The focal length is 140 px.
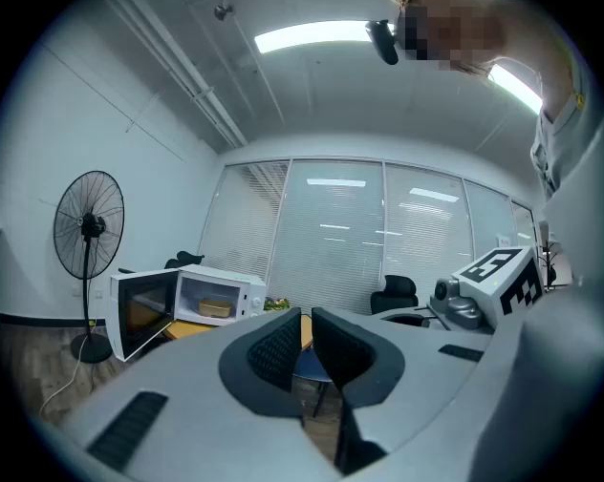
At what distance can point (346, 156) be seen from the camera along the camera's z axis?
1.475 meters

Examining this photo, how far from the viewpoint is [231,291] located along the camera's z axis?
0.833 m

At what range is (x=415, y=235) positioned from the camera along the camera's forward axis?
1.167 metres

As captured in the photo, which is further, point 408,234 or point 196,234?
point 196,234

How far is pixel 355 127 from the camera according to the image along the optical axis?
155.7 cm

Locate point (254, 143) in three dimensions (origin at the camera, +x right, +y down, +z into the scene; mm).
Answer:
(-716, -1471, 1870)

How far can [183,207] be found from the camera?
1.566m

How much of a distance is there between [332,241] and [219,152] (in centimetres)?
234.9

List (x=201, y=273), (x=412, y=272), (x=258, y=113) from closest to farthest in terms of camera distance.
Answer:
(x=201, y=273)
(x=412, y=272)
(x=258, y=113)

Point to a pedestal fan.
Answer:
[89,229]

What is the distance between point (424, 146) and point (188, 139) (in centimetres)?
313.5

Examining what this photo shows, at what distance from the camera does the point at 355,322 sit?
0.219ft

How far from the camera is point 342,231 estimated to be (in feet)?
4.358

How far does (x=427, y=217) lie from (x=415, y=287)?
73.3 centimetres

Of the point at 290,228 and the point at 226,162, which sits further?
the point at 226,162

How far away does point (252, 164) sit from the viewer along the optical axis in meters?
1.799

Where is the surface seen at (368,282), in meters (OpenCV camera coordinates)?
(0.584, 0.365, 1.181)

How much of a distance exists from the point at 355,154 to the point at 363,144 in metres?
0.201
